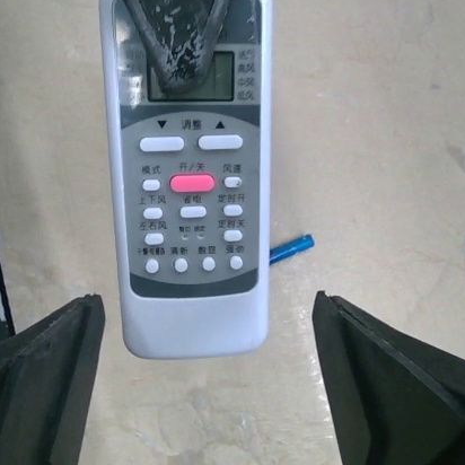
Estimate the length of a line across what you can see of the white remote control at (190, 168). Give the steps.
Real span: about 5.2 cm
Endpoints: (112, 172), (269, 164)
Span in the image = sqrt((269 - 112)^2 + (172 - 164)^2) = 157 px
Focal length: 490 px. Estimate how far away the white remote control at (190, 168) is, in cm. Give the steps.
Depth = focal length * real span / span in the image = 490 * 5.2 / 157 = 16.2 cm
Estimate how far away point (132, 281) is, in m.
0.171
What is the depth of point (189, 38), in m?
0.143
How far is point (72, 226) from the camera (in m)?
0.330
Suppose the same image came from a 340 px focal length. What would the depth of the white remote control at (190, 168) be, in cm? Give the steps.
Depth = focal length * real span / span in the image = 340 * 5.2 / 157 = 11.3 cm
